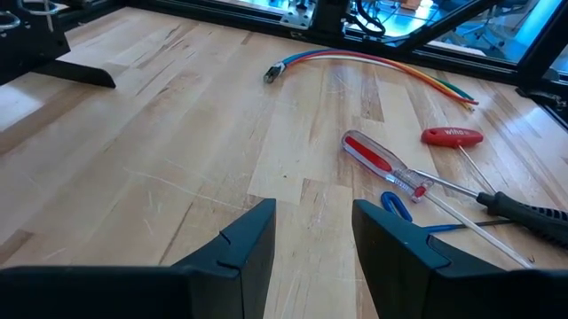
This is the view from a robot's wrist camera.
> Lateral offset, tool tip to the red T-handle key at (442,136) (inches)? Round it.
Right 7 in
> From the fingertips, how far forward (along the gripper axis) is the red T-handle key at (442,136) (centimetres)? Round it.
24 cm
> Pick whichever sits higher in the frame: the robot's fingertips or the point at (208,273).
The robot's fingertips
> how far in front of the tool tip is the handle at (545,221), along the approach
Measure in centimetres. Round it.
12 cm
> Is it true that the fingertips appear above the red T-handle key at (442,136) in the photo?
No
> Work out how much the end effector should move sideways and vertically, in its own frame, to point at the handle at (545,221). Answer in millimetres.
Right 211 mm, down 74 mm
